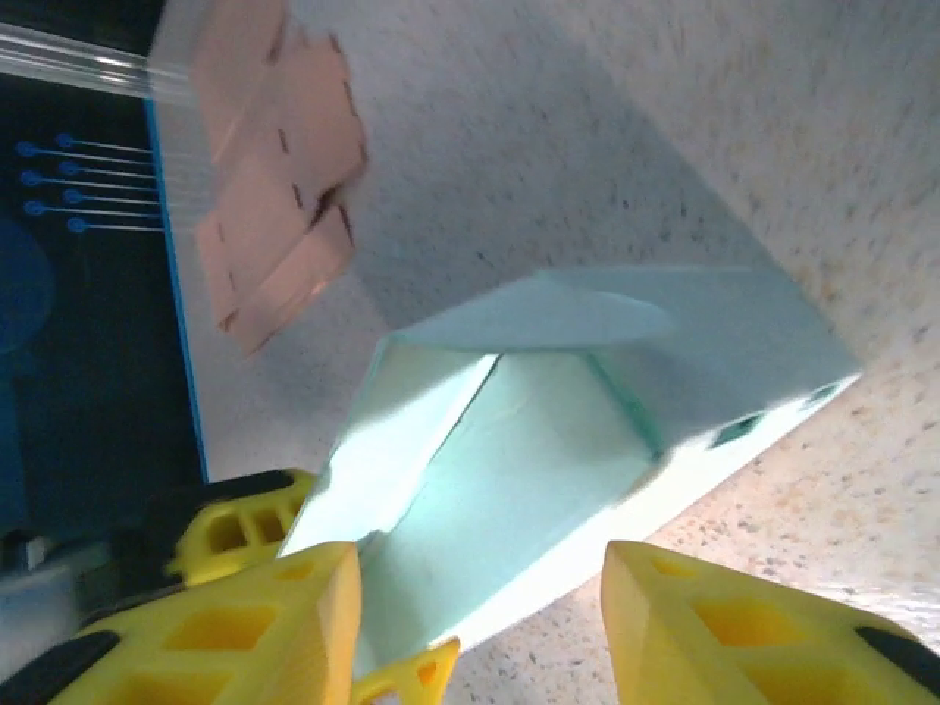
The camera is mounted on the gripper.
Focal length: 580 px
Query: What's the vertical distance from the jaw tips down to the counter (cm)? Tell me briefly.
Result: To bring its tips level with the counter, the hand must descend 12.7 centimeters.
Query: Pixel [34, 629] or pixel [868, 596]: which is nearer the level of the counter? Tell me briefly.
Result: The one that's lower is pixel [868, 596].
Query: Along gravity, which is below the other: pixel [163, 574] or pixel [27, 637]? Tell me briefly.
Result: The one that's lower is pixel [163, 574].
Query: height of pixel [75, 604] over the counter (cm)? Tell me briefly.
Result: Pixel [75, 604] is 17.5 centimeters above the counter.
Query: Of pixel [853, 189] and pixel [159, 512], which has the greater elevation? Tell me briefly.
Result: Of pixel [853, 189] and pixel [159, 512], pixel [159, 512] is higher.
